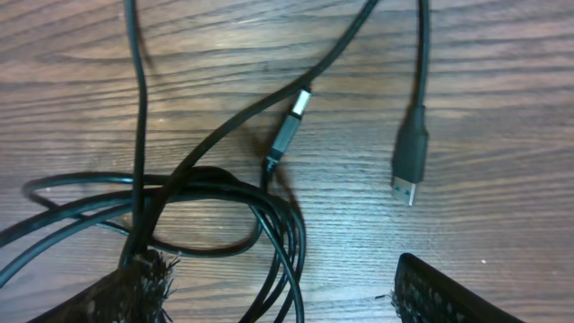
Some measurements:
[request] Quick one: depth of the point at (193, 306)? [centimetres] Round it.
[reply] 22 centimetres
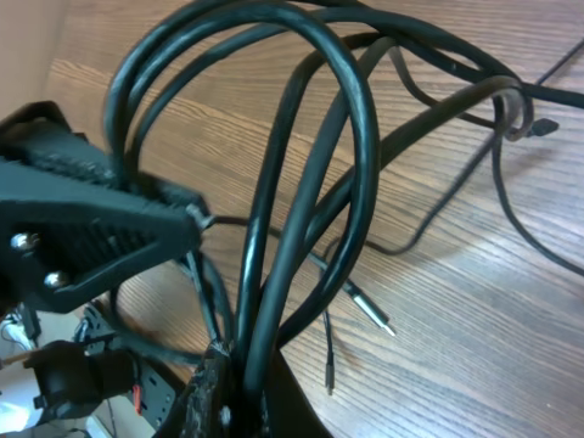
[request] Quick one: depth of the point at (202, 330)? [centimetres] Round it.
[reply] 53 centimetres
